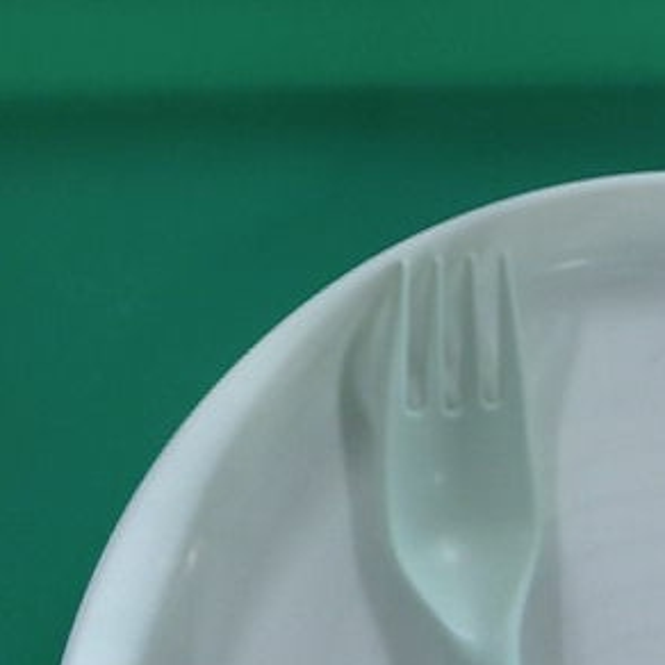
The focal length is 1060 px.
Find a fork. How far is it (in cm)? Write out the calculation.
Position in the image: (463, 493)
Opposite edges: (392, 551), (538, 543)
Size in pixels = √((538 - 392)² + (551 - 543)²) = 146 px
Actual size ≈ 2.3 cm
Distance = focal length × actual size / size in pixels = 1060 × 2.3 / 146 = 16.7 cm
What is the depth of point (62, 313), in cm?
17.1
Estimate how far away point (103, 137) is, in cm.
17.3
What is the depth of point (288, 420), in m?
0.157
